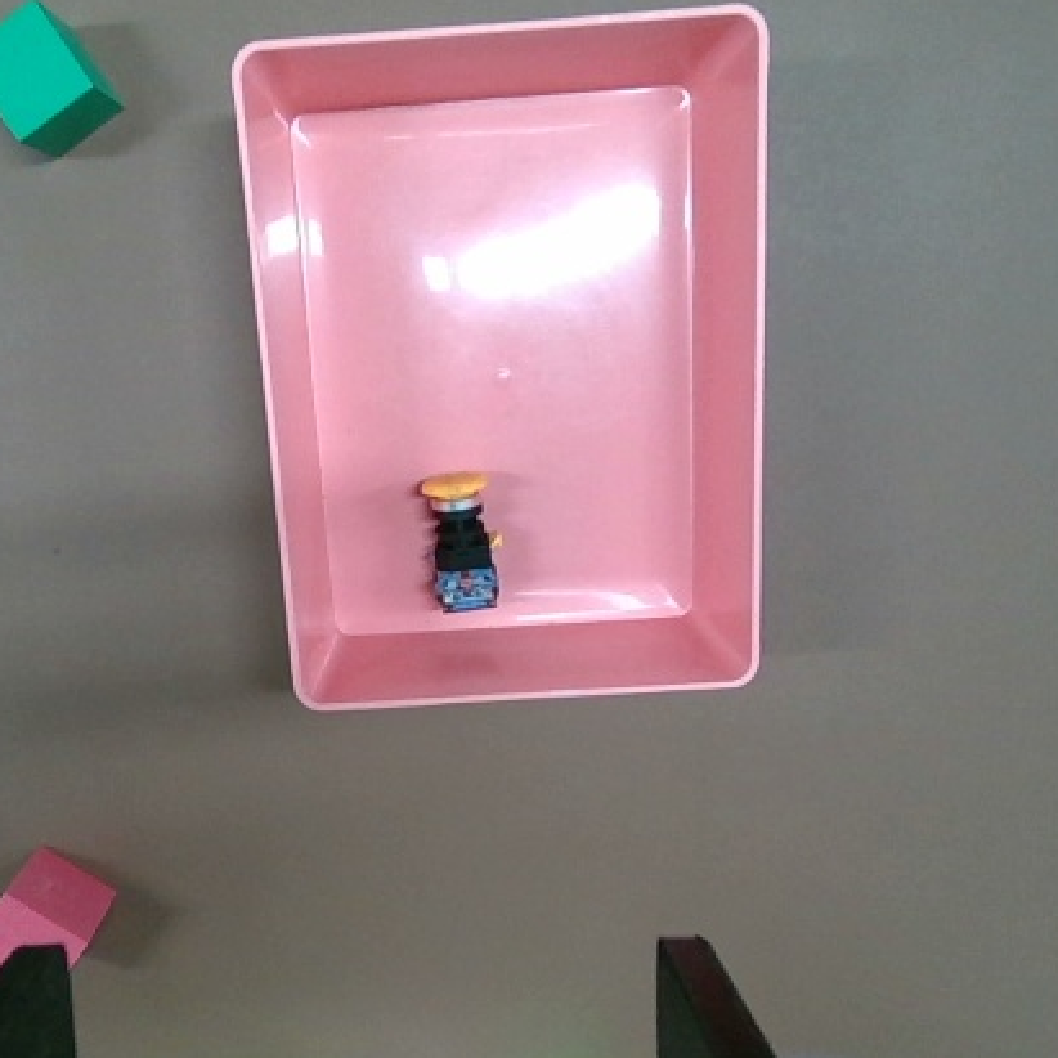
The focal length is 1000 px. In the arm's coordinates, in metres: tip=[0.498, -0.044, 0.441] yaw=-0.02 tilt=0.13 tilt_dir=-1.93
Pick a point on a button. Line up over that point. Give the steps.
Button: pixel (464, 544)
Spot straight below the gripper: (437, 520)
Gap right in the picture ≈ 0.015 m
Gap up in the picture ≈ -0.014 m
Picture right, in the arm's axes = (cos(yaw), sin(yaw)) = (cos(-0.02), sin(-0.02)) = (1.000, -0.020)
Picture up, in the arm's axes = (-sin(yaw), cos(yaw)) = (0.020, 1.000)
Move = gap right × picture right + gap up × picture up = 0.015 × (1.000, -0.020) + (-0.014) × (0.020, 1.000) = (0.015, -0.014) m
New position = tip + move = (0.498, -0.044) + (0.015, -0.014) = (0.513, -0.058) m
Distance to move = √(0.015² + (-0.014)²) = 0.021 m
Lined up before the move (within 0.02 m)? 0.021 ≥ 0.02, so no
